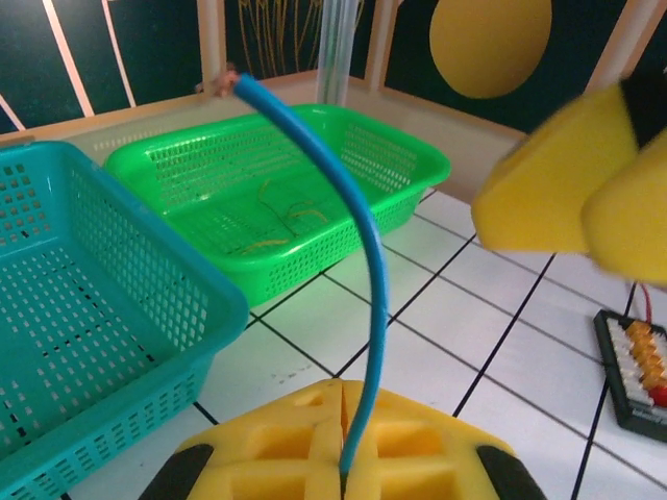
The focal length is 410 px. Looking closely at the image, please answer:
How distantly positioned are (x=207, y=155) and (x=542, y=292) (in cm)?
45.4

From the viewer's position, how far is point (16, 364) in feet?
1.11

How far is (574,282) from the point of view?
1.706 ft

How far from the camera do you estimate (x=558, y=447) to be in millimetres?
340

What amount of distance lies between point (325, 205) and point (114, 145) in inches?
11.20

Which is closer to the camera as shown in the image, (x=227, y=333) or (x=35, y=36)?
(x=227, y=333)

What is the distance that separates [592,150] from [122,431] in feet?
0.97

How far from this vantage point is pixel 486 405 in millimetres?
365

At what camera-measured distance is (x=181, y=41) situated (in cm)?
52.9

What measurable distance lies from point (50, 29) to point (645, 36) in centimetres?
66.8

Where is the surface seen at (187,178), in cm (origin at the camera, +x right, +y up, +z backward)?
(-18.5, 9.4, -52.5)

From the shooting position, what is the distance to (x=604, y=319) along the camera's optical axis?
17.63 inches

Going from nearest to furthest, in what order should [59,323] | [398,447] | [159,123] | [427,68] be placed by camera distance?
[398,447] < [59,323] < [159,123] < [427,68]

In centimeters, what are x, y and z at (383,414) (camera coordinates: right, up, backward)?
(0.9, -2.9, -7.4)

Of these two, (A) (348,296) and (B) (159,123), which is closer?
(A) (348,296)

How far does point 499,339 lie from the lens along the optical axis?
0.43 metres

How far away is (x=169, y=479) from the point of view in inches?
2.21
